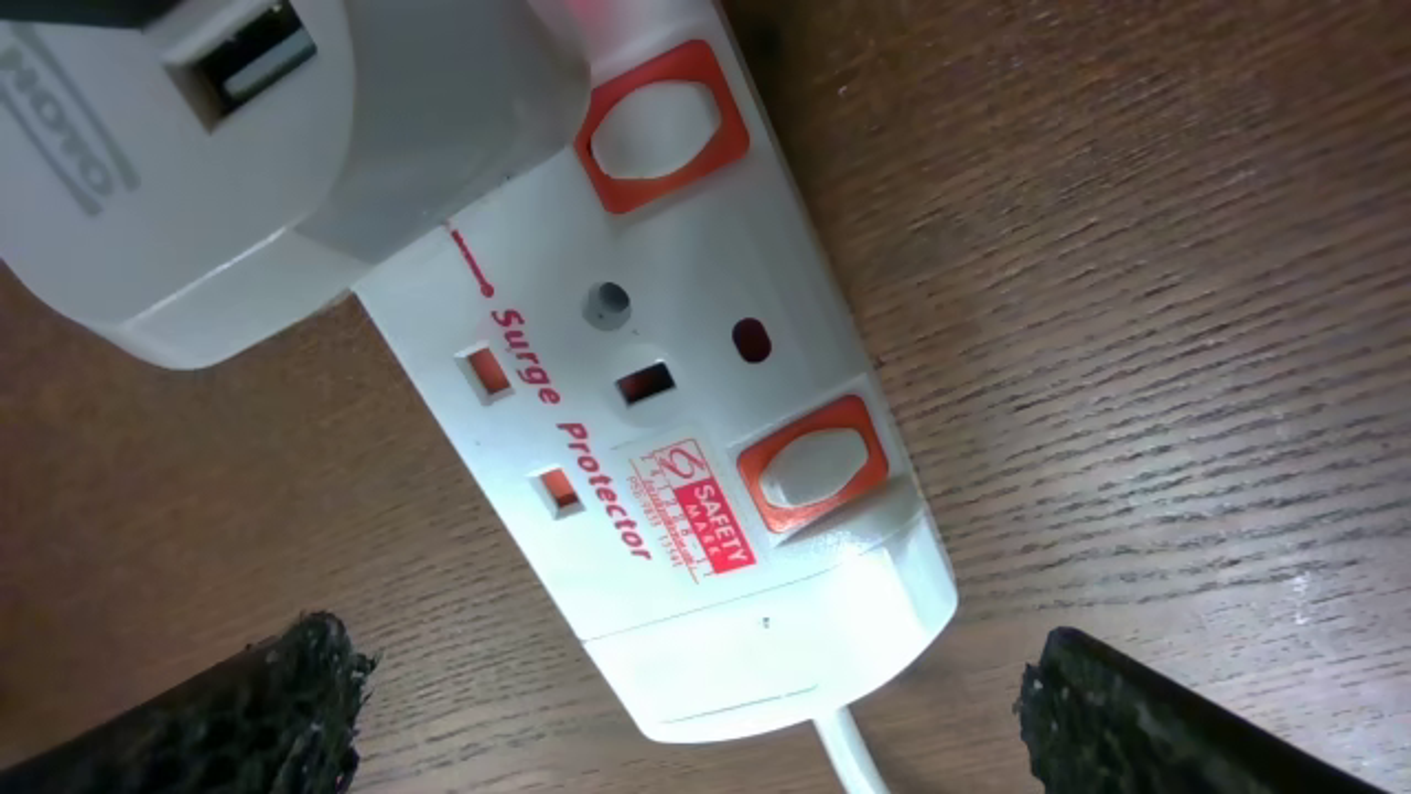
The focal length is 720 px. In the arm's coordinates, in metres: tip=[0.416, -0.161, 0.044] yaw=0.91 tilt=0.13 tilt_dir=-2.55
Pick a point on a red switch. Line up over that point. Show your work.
Red switch: pixel (805, 466)
Where the gripper would land: (716, 554)
Offset right in the image ≈ 0.013 m
Offset up in the image ≈ 0.016 m
Image right, in the arm's axes = (cos(yaw), sin(yaw)) = (cos(0.91), sin(0.91)) = (0.614, 0.790)
Image up, in the arm's axes = (-sin(yaw), cos(yaw)) = (-0.790, 0.614)
Move = offset right * image right + offset up * image up = 0.013 * (0.614, 0.790) + 0.016 * (-0.790, 0.614) = (-0.005, 0.020) m
Goal = tip + move = (0.416, -0.161) + (-0.005, 0.020) = (0.411, -0.141) m
Distance to move = sqrt((-0.005)^2 + 0.020^2) = 0.021 m
Lined up to begin with (within 0.02 m)? 0.021 >= 0.02, so no
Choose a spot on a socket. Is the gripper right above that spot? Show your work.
Socket: pixel (660, 420)
Where the gripper would land: (716, 554)
Offset right in the image ≈ -0.009 m
Offset up in the image ≈ 0.023 m
Image right, in the arm's axes = (cos(yaw), sin(yaw)) = (cos(0.91), sin(0.91)) = (0.614, 0.790)
Image up, in the arm's axes = (-sin(yaw), cos(yaw)) = (-0.790, 0.614)
Move = offset right * image right + offset up * image up = -0.009 * (0.614, 0.790) + 0.023 * (-0.790, 0.614) = (-0.024, 0.007) m
Goal = tip + move = (0.416, -0.161) + (-0.024, 0.007) = (0.392, -0.154) m
Distance to move = sqrt((-0.024)^2 + 0.007^2) = 0.025 m
Lined up (within 0.02 m)? 0.025 >= 0.02, so no
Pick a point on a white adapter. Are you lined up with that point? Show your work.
White adapter: pixel (243, 153)
Where the gripper would land: (716, 554)
Offset right in the image ≈ -0.042 m
Offset up in the image ≈ 0.064 m
Image right, in the arm's axes = (cos(yaw), sin(yaw)) = (cos(0.91), sin(0.91)) = (0.614, 0.790)
Image up, in the arm's axes = (-sin(yaw), cos(yaw)) = (-0.790, 0.614)
Move = offset right * image right + offset up * image up = -0.042 * (0.614, 0.790) + 0.064 * (-0.790, 0.614) = (-0.076, 0.006) m
Goal = tip + move = (0.416, -0.161) + (-0.076, 0.006) = (0.340, -0.155) m
Distance to move = sqrt((-0.076)^2 + 0.006^2) = 0.076 m
Lined up (within 0.02 m)? 0.076 >= 0.02, so no
